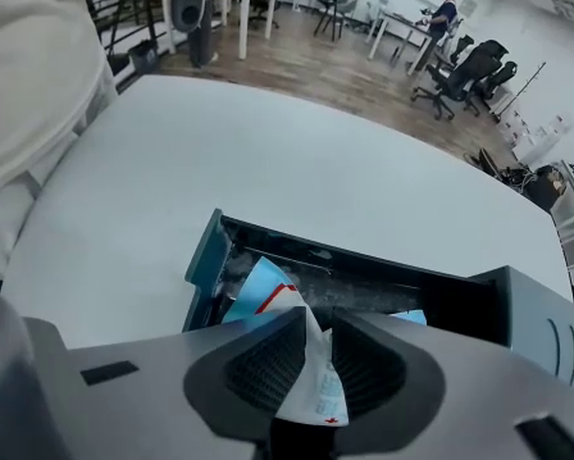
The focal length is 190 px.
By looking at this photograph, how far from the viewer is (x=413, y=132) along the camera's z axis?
1432mm

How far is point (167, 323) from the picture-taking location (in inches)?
5.20

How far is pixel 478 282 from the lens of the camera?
0.105 m

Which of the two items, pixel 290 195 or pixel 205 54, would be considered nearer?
pixel 290 195

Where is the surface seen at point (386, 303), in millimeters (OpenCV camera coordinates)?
(83, 65, 148)

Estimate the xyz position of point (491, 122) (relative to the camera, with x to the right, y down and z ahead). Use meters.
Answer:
(3.800, -2.000, 2.076)

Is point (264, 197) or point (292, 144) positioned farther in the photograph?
point (292, 144)

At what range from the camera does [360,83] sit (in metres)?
1.673

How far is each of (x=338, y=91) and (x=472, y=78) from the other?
1.466m

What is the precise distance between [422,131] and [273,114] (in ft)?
6.588

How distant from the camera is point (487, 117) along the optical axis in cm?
213.7

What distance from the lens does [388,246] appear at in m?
0.172

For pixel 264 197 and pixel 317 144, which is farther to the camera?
pixel 317 144

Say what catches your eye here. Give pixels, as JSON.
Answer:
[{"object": "blue-and-white packet", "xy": [258, 285]}, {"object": "drawer", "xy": [205, 260]}]

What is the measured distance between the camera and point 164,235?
15.6 cm

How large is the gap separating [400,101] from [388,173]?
2271 mm

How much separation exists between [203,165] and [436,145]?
2.086 m

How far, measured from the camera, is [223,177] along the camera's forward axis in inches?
7.19
